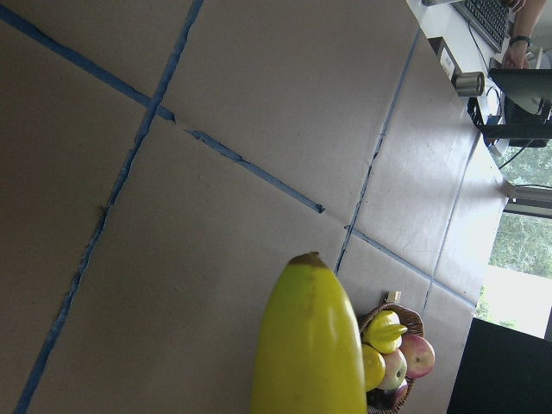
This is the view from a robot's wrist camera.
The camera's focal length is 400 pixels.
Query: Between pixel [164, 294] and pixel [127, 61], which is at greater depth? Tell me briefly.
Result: My answer is pixel [164, 294].
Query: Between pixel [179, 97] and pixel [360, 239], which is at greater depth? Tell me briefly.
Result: My answer is pixel [360, 239].
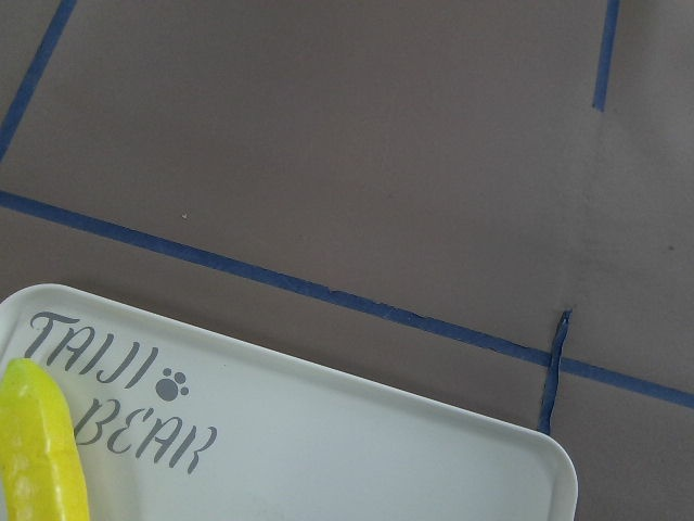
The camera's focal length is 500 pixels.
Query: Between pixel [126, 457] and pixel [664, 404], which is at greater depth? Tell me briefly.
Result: My answer is pixel [664, 404].
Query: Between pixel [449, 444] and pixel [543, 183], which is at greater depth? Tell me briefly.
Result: My answer is pixel [543, 183].
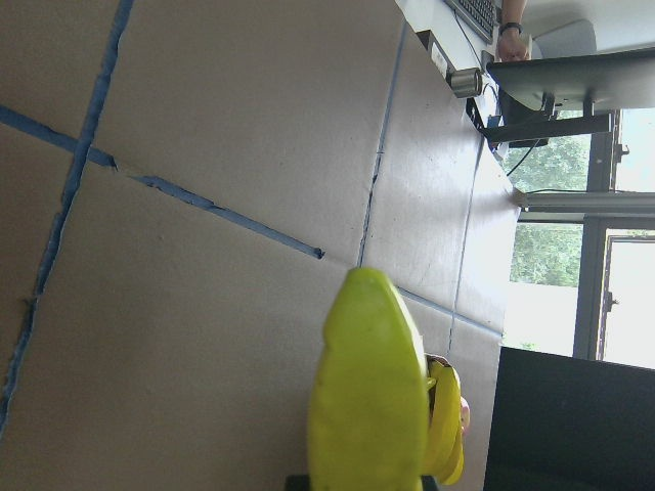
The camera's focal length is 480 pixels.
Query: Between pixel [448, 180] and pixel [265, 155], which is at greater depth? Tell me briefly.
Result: My answer is pixel [448, 180].
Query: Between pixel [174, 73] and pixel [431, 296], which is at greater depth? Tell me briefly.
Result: My answer is pixel [431, 296].
